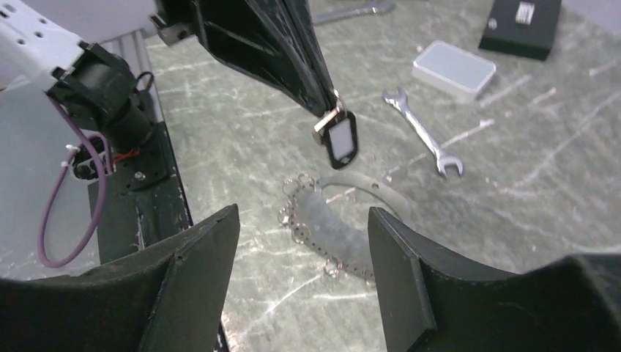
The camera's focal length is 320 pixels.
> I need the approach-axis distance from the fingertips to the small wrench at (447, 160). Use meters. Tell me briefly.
Close to 0.199 m.
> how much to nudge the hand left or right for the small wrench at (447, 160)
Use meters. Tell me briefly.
About 0.176 m to the right, I think.
